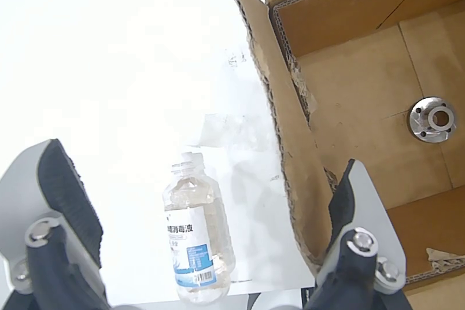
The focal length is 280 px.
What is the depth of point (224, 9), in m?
0.375
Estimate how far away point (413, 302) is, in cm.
18.4
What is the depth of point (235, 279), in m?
0.371
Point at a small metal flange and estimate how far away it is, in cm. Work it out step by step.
Pixel: (433, 118)
Endpoints: (429, 97), (434, 143)
Size in the image = sqrt((434 - 429)**2 + (143 - 97)**2) = 46 px
Real size ~ 5.6 cm
Distance from the camera = focal length * real size / size in the image = 280 * 5.6 / 46 = 34.1 cm
